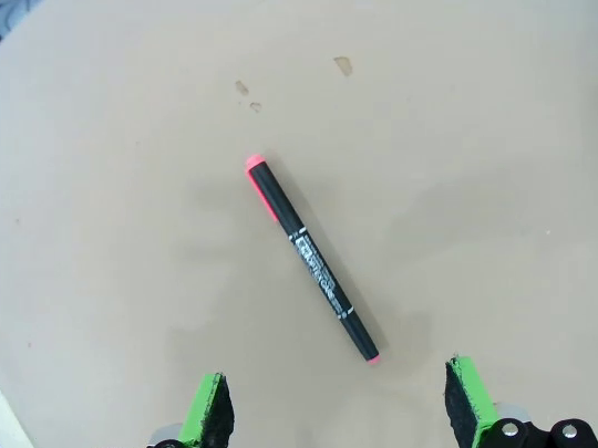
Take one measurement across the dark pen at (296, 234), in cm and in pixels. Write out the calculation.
True span ≈ 13.5 cm
Endpoints: (250, 158), (373, 361)
Span in pixels = sqrt((373 - 250)^2 + (361 - 158)^2) = 237 px
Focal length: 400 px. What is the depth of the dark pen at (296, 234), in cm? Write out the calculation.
Depth = focal length * true span / span in pixels = 400 * 13.5 / 237 = 22.8 cm
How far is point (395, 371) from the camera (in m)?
0.235
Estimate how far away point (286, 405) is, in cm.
24.3
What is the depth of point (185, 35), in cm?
20.4
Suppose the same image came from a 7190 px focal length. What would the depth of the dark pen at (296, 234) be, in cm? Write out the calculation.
Depth = focal length * true span / span in pixels = 7190 * 13.5 / 237 = 409.6 cm
